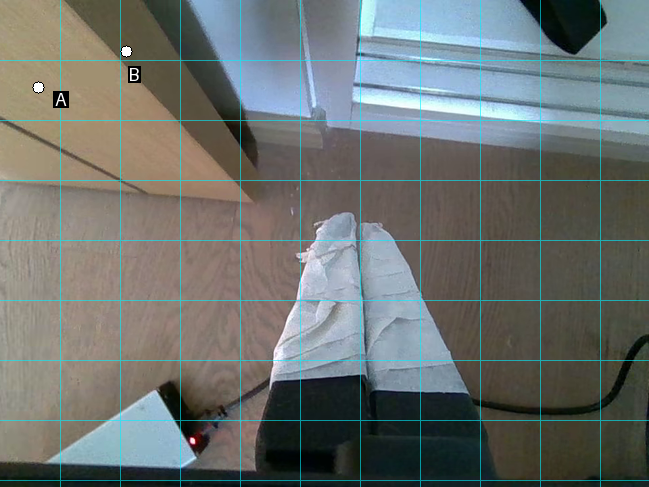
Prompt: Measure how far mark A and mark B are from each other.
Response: 8.0 cm

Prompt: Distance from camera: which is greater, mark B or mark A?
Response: mark A

